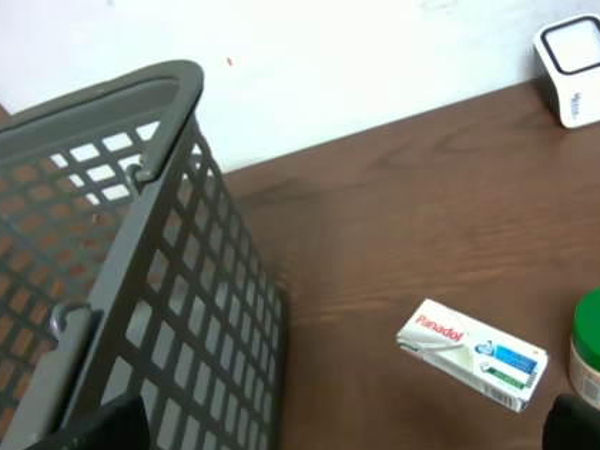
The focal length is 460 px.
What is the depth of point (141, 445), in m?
0.094
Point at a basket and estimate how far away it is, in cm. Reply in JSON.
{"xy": [89, 257], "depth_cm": 47.1}
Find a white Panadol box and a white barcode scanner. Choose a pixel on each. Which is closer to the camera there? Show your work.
White Panadol box: pixel (475, 352), depth ≈ 39.0 cm
White barcode scanner: pixel (586, 70), depth ≈ 54.3 cm
Compare the depths: 39.0 < 54.3
Closer: white Panadol box
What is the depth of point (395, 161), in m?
0.645
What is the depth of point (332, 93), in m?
0.678
